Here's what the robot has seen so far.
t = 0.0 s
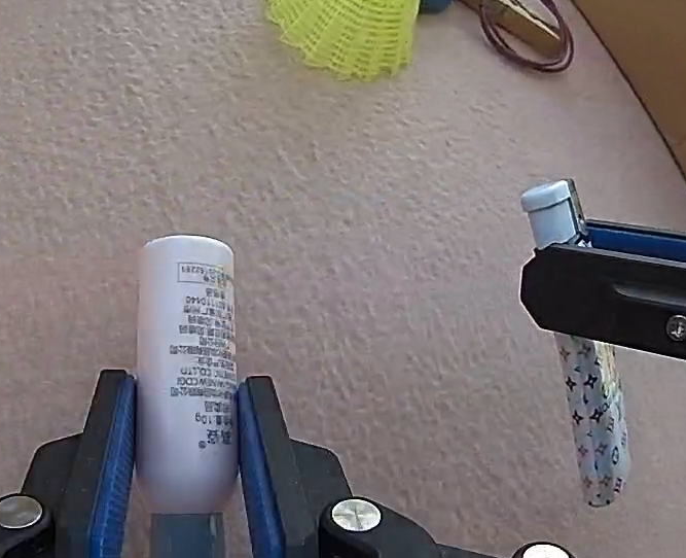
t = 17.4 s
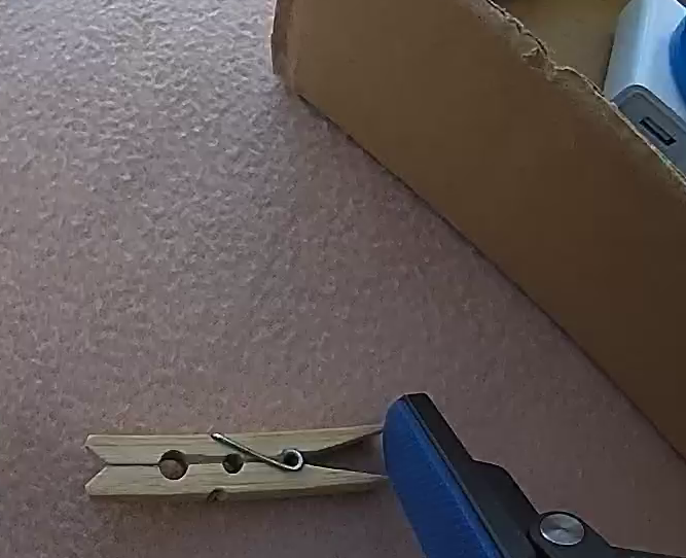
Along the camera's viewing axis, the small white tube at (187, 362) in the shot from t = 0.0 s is 0.117m out.
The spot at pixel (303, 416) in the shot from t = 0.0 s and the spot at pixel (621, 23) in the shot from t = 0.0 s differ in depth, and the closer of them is the spot at pixel (303, 416) in the shot from t = 0.0 s.
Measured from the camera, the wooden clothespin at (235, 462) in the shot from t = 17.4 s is 0.131m away.
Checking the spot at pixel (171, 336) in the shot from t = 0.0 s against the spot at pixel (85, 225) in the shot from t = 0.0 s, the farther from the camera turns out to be the spot at pixel (85, 225) in the shot from t = 0.0 s.
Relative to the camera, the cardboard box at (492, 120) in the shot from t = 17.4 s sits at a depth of 0.125m.
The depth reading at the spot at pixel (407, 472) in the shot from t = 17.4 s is 0.113m.
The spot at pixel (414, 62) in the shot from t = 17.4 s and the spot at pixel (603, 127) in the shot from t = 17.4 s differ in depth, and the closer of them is the spot at pixel (603, 127) in the shot from t = 17.4 s.
